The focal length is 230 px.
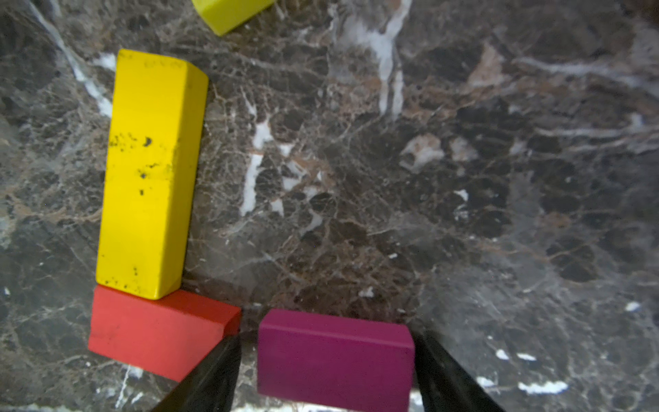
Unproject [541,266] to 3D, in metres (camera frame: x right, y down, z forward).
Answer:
(0.085, 0.020, 0.091)

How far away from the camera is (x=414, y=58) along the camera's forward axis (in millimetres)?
90

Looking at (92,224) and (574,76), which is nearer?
(574,76)

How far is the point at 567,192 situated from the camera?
0.088 metres

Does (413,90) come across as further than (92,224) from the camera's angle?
No

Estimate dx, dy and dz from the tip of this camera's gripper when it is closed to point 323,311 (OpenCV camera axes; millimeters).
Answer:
(-2, -9, 8)

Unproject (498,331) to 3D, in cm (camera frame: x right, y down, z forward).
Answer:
(7.1, 4.6, 9.5)

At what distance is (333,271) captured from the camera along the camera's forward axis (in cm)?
10.1

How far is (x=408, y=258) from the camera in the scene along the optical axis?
97 mm

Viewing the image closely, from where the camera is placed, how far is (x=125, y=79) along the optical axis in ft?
0.293

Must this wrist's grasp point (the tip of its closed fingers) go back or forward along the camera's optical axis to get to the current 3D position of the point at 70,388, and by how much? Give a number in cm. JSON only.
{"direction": "forward", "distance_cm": 2.8}

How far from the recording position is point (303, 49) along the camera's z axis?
9.5 cm

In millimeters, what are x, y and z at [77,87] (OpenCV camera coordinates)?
(-116, -54, 108)

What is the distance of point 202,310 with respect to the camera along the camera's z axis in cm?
9.8

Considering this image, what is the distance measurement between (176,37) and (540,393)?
208 millimetres

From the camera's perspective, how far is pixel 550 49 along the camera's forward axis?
3.33 inches

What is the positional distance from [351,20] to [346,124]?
3.8 cm

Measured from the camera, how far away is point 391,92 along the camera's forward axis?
0.092 meters

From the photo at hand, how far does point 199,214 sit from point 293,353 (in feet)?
0.228

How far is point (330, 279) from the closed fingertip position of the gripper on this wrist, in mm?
24

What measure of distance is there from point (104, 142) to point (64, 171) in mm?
26

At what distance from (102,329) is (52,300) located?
4.9 cm

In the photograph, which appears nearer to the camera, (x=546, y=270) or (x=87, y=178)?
(x=546, y=270)

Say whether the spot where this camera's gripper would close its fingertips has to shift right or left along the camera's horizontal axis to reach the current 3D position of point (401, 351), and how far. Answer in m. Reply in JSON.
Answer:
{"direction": "right", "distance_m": 0.027}

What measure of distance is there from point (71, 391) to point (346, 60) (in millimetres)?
207
